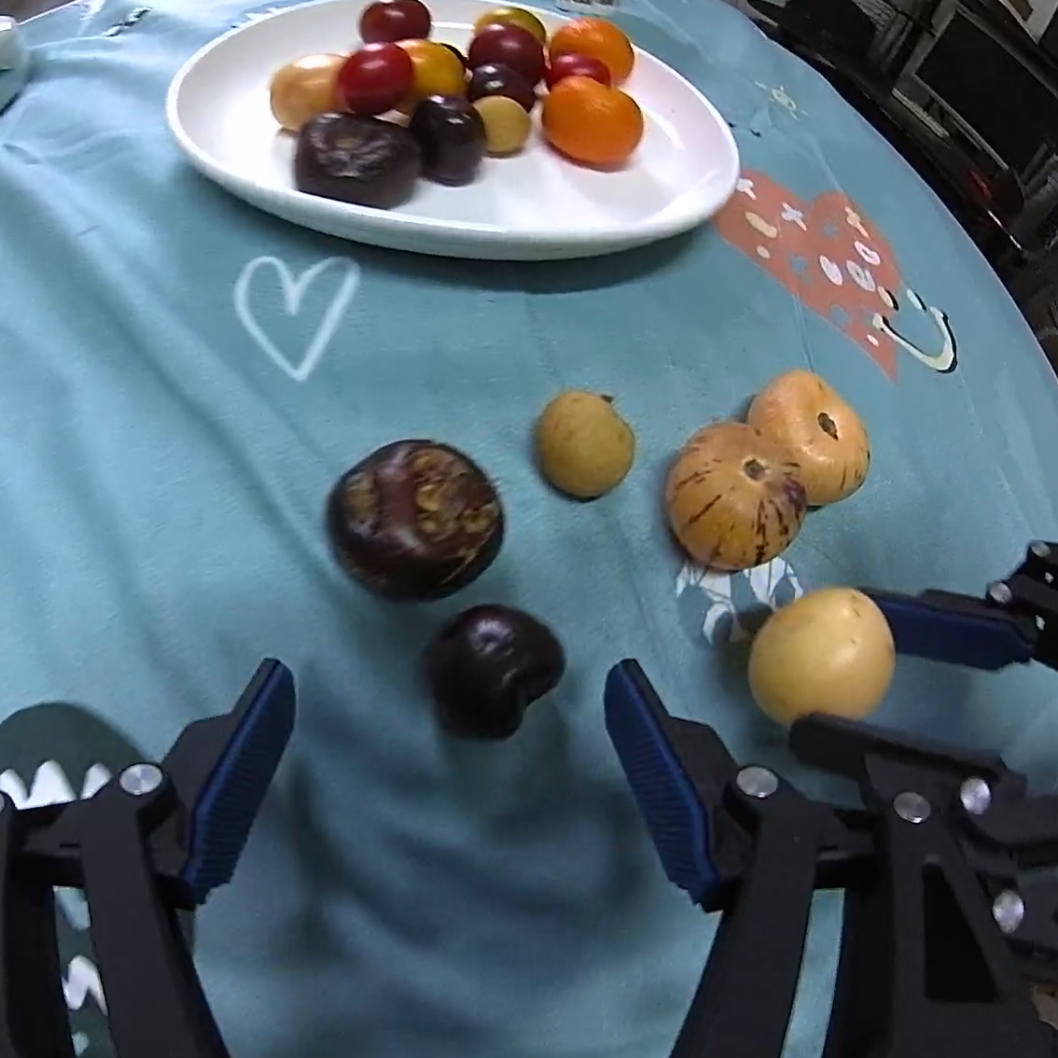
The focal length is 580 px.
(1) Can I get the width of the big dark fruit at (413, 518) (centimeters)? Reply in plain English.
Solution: Side to side, the width of the big dark fruit at (413, 518) is about 4.0 cm.
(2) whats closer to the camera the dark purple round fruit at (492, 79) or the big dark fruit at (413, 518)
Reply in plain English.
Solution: Of the dark purple round fruit at (492, 79) and the big dark fruit at (413, 518), the one in front from the camera's view is the big dark fruit.
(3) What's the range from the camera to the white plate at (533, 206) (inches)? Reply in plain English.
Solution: From the viewpoint of this photo, the white plate at (533, 206) is 7.7 in away.
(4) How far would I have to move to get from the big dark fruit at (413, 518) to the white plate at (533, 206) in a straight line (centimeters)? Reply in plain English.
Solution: The 3D distance between the big dark fruit at (413, 518) and the white plate at (533, 206) comes to 14.1 cm.
